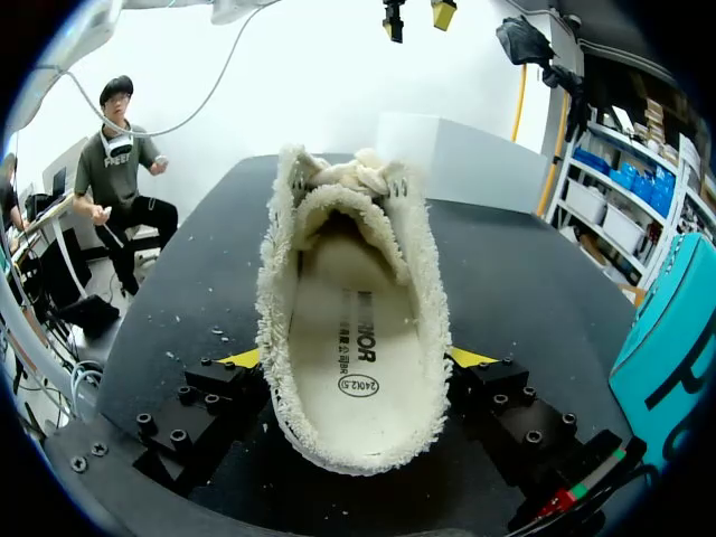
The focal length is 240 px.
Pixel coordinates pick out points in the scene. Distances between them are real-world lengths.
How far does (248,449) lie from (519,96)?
1699 millimetres

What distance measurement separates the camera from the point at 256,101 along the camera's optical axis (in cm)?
112.9

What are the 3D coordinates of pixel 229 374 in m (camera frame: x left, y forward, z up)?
(0.046, 0.068, -0.039)

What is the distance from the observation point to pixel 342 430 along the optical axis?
0.07 metres

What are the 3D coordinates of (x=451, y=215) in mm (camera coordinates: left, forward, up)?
(-138, 331, 75)

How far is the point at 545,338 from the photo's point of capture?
147mm

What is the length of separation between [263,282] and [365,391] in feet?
0.20

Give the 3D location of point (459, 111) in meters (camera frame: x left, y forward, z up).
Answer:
(-0.735, 1.357, 1.128)

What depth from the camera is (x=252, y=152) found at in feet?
4.35

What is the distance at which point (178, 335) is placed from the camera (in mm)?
120

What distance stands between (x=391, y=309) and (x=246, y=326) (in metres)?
0.09

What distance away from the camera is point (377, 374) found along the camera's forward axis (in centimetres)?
9.4

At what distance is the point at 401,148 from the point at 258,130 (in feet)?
4.07

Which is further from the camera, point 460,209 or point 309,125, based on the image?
point 309,125

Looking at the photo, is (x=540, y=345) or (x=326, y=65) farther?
(x=326, y=65)

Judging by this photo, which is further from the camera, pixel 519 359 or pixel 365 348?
pixel 519 359

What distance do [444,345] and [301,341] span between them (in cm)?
6.3

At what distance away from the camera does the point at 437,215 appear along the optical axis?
32.6 cm

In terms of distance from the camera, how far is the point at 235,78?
99.7 cm

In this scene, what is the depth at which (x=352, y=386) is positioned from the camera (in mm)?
89

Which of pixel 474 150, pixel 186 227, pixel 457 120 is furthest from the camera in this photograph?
pixel 457 120

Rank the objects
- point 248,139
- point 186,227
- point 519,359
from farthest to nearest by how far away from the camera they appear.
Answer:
point 248,139, point 186,227, point 519,359

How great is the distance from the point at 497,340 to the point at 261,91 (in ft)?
5.42
